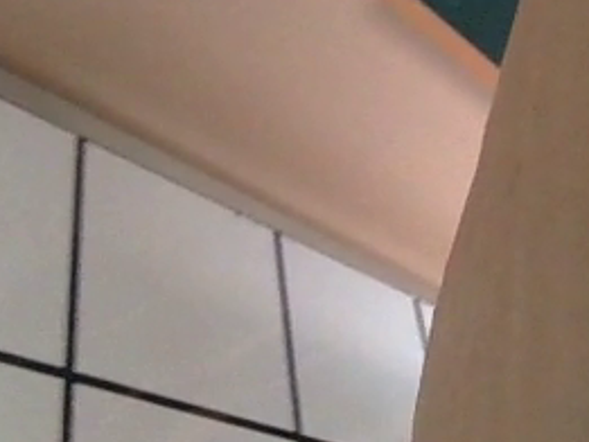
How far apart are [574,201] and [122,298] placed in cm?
27.1

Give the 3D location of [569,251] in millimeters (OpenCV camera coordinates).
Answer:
(18, 2, 58)

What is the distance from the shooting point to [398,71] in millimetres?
379

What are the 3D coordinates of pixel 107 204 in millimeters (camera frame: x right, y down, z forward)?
(-67, -6, 335)

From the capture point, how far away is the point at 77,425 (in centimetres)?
27.8

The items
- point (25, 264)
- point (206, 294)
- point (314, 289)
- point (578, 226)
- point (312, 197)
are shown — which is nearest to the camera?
point (578, 226)

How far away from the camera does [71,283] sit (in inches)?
11.99

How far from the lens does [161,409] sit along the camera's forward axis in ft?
0.998

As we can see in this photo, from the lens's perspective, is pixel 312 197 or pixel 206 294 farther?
pixel 312 197

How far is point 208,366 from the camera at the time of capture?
1.085 ft

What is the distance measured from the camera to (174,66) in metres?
0.363

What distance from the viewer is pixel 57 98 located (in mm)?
365

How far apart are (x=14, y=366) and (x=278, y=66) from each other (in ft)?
0.532

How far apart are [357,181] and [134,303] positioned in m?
0.148

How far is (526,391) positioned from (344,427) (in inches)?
12.39

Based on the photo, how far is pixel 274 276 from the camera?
0.386m

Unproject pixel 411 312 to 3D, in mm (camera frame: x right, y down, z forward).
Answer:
(60, 47, 453)

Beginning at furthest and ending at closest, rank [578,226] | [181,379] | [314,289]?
1. [314,289]
2. [181,379]
3. [578,226]

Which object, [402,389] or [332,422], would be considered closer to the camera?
[332,422]

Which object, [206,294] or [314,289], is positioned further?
[314,289]

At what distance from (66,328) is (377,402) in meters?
0.154

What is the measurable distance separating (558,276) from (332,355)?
1.088 ft

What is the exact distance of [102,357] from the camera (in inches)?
11.73
